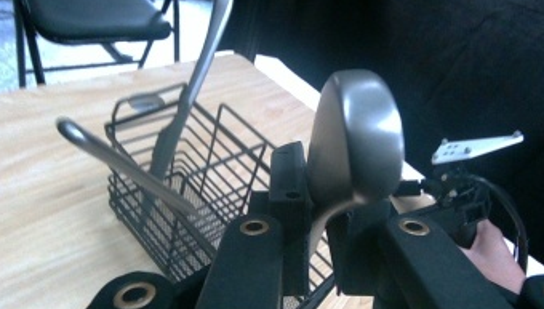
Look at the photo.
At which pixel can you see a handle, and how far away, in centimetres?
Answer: <114, 157>, 15.3 centimetres
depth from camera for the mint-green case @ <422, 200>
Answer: Mint-green case not visible.
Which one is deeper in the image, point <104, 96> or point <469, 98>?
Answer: Point <469, 98>.
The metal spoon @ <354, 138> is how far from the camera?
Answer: 6.5 centimetres.
